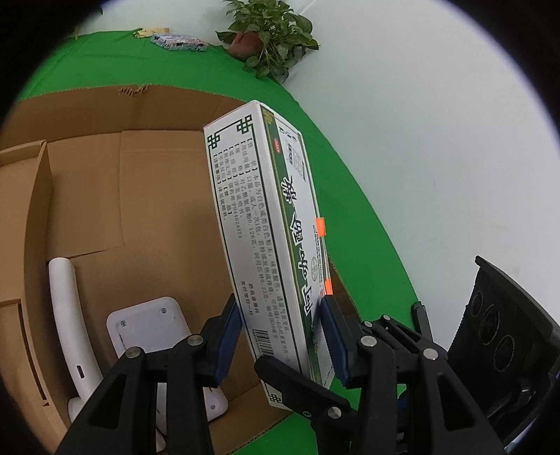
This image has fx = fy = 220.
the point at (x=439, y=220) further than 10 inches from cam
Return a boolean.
True

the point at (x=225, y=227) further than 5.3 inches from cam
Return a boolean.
False

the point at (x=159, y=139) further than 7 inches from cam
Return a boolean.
True

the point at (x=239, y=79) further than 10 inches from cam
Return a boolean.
True

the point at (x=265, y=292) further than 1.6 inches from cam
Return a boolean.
True

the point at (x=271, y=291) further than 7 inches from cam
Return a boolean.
False

